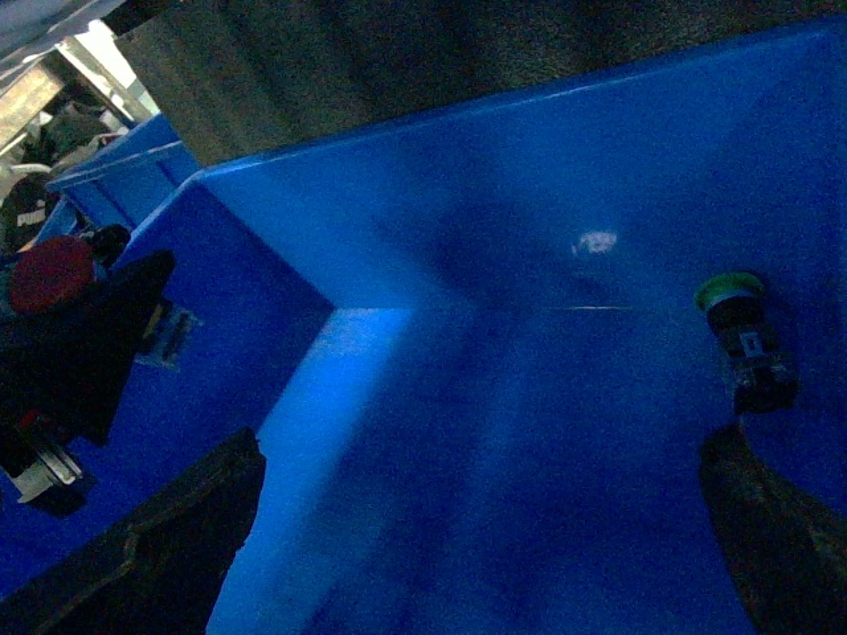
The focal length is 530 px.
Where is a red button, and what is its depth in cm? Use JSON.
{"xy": [54, 271], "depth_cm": 22.9}
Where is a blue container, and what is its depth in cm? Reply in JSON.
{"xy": [122, 184], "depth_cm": 81.4}
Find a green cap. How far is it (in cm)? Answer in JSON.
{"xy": [728, 283], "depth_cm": 30.3}
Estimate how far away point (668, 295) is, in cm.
33.9
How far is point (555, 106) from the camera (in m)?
0.273
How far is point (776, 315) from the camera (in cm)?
30.5
